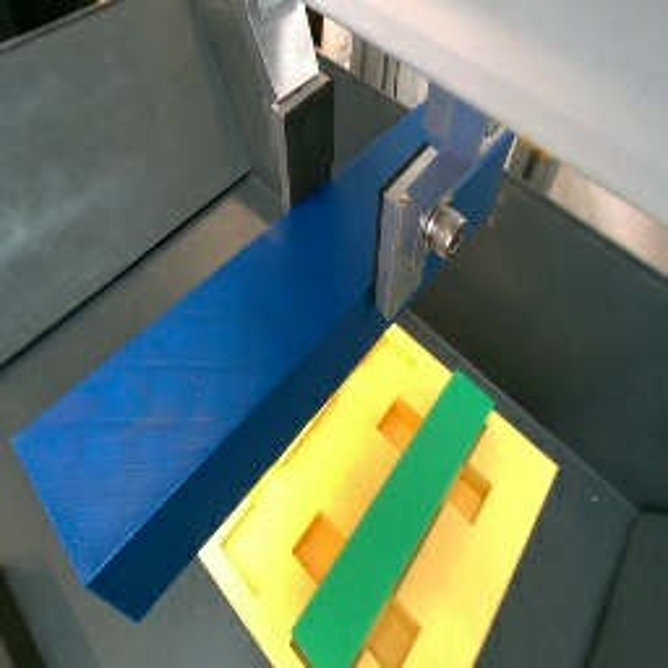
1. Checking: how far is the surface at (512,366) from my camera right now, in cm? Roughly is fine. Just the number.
41
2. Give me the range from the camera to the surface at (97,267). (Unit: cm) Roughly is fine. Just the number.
47
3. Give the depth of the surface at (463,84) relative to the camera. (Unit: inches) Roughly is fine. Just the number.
3
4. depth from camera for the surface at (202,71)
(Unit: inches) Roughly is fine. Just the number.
21
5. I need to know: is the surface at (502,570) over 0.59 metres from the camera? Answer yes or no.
no
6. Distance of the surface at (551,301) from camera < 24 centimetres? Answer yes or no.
no
